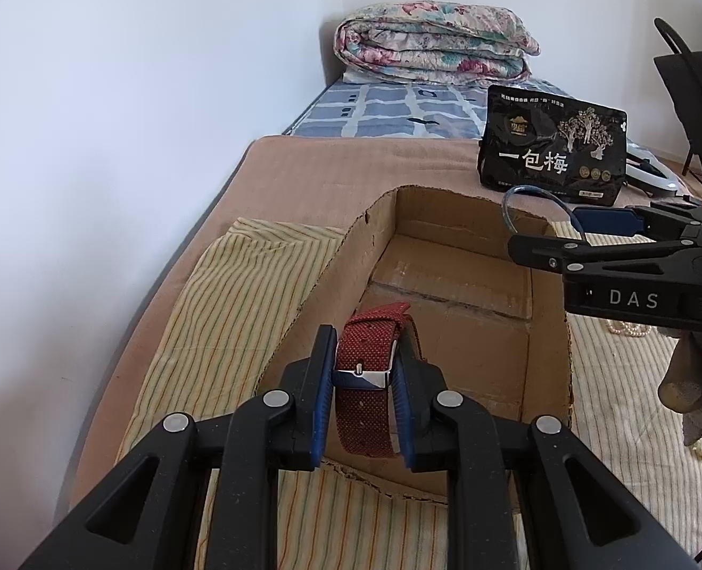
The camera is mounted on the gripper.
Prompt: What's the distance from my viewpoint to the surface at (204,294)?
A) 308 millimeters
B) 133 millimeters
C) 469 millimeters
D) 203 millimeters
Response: A

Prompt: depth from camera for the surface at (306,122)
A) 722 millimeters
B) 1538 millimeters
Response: A

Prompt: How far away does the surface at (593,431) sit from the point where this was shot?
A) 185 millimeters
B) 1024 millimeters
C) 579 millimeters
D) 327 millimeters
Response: A

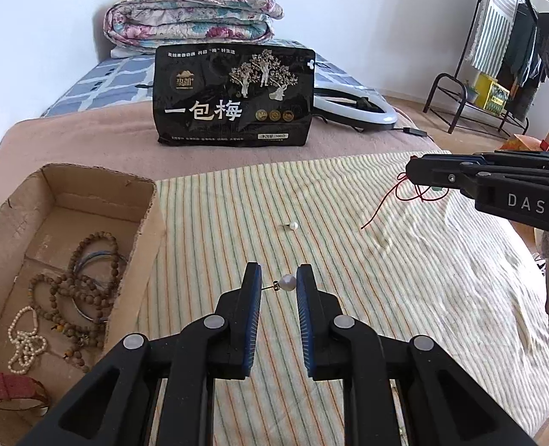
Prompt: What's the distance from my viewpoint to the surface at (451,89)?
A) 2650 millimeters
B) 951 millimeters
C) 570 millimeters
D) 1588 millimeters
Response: D

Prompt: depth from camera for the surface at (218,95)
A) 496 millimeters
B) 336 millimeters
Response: B

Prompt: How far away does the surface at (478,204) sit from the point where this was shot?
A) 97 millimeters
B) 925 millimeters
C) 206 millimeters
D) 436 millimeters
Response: A

